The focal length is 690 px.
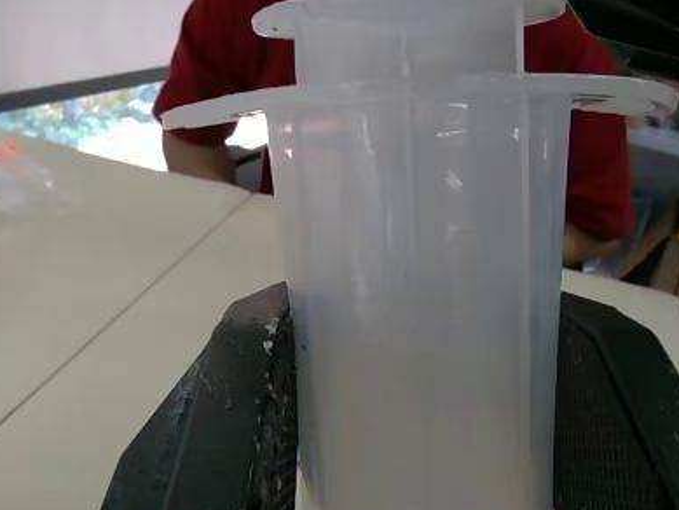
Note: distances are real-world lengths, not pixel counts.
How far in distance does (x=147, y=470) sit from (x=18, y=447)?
0.974ft

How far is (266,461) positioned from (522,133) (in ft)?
0.15

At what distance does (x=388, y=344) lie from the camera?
0.08 metres

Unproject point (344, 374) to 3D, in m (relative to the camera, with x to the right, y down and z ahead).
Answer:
(0.001, 0.015, 0.084)

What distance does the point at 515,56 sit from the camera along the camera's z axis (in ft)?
0.27

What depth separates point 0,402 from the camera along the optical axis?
0.34 m

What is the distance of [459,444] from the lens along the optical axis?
8.2cm

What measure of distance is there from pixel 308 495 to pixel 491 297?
3.9cm

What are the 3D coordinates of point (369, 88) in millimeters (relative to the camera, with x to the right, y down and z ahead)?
(3, -19, 77)

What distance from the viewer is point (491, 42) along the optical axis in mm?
79

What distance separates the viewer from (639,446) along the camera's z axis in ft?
0.20

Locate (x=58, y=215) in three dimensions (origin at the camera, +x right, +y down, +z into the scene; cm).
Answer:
(-21.5, -3.0, 52.9)

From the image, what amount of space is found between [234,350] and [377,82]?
0.03 m

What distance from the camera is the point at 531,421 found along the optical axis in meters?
0.08

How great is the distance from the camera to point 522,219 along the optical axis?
7.9 cm

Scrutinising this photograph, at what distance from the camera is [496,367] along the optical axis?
0.266ft

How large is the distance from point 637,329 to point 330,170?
4.0cm

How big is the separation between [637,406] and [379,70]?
0.152 ft
